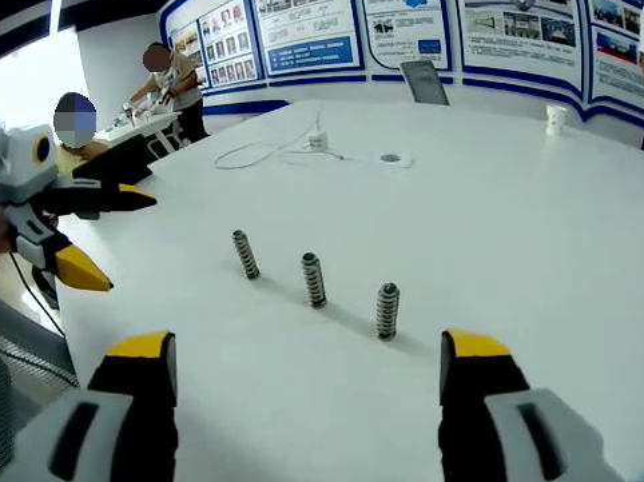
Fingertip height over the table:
9.1 cm
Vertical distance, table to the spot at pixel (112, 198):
12.1 cm
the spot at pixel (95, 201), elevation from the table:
12.6 cm
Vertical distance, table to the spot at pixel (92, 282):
10.0 cm
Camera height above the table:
20.6 cm
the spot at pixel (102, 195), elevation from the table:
12.9 cm
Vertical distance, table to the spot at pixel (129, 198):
11.3 cm
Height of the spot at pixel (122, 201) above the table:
11.3 cm
